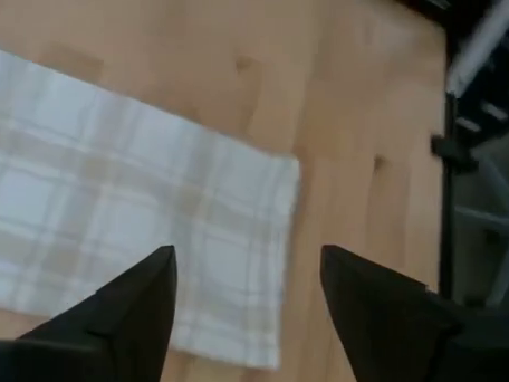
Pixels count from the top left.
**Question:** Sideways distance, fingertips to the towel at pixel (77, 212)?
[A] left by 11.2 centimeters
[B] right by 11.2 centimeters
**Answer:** [A]

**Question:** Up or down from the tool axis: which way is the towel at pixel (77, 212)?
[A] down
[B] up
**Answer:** [A]

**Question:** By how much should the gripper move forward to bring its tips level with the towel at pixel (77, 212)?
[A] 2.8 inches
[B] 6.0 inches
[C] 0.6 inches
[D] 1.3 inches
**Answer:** [B]

